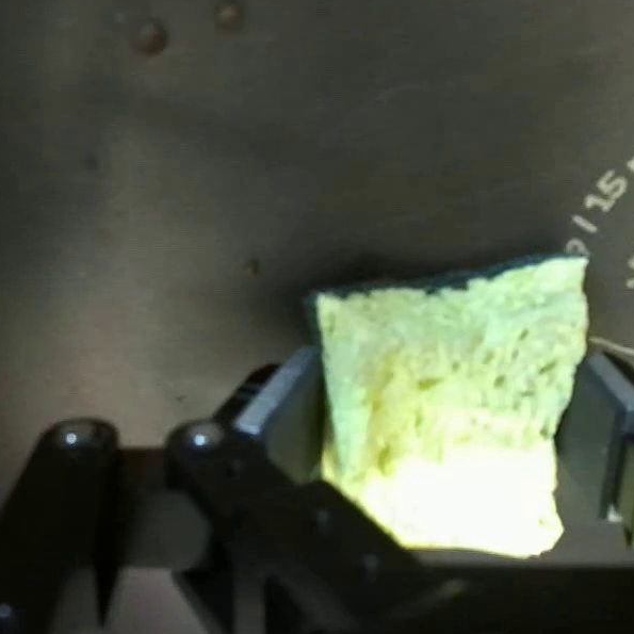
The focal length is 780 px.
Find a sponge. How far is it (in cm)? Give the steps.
Pixel: (453, 399)
Opposite edges: (328, 418), (566, 405)
Apparent size = sqrt((566 - 328)^2 + (418 - 405)^2) = 238 px
True size ≈ 4.6 cm
Distance from the camera = focal length * true size / apparent size = 780 * 4.6 / 238 = 15.1 cm
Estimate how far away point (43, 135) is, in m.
0.134
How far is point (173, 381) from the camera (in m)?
0.172
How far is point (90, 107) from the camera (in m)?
0.131
